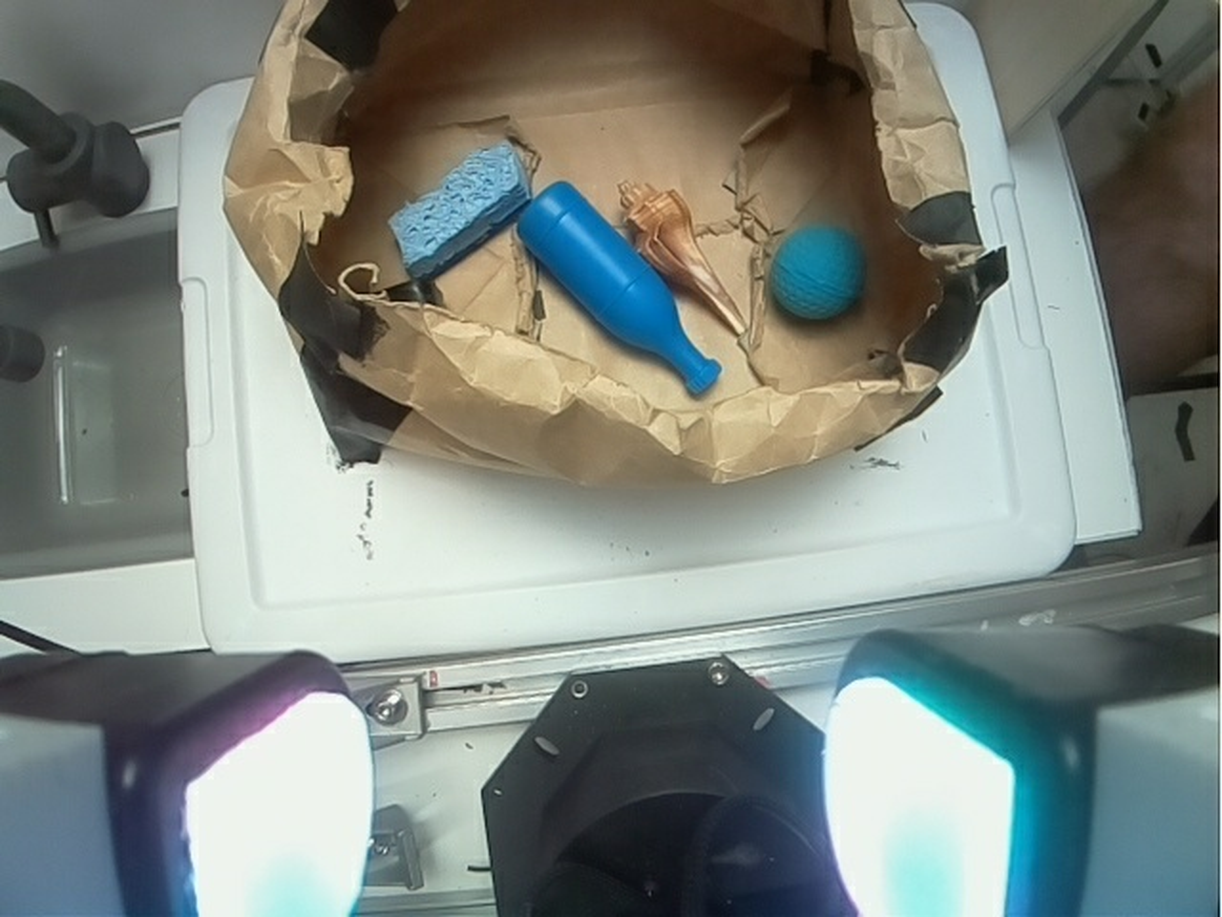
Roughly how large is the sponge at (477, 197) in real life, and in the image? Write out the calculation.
Real size ≈ 6.7 cm
Opposite edges: (402, 257), (522, 163)
Size in pixels = √((522 − 402)² + (257 − 163)²) = 152 px
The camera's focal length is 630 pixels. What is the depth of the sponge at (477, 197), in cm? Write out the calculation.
Distance from the camera = focal length × real size ÷ size in pixels = 630 × 6.7 ÷ 152 = 27.8 cm
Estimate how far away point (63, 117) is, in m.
0.279
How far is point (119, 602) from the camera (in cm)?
30.4
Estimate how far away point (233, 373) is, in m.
0.299
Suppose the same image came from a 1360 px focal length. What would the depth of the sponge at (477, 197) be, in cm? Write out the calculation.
Distance from the camera = focal length × real size ÷ size in pixels = 1360 × 6.7 ÷ 152 = 59.9 cm
